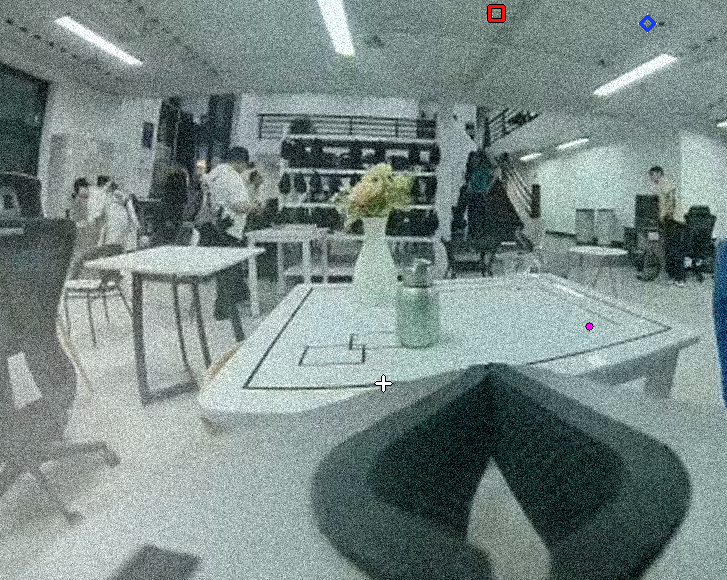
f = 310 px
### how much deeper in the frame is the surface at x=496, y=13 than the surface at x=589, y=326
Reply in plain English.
About 4.5 feet.

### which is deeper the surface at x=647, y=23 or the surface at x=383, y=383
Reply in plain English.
Looks like the surface at x=647, y=23.

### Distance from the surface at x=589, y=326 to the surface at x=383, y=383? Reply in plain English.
roughly 1.3 feet

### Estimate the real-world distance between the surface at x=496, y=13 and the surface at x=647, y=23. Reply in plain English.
Approximately 4.8 feet.

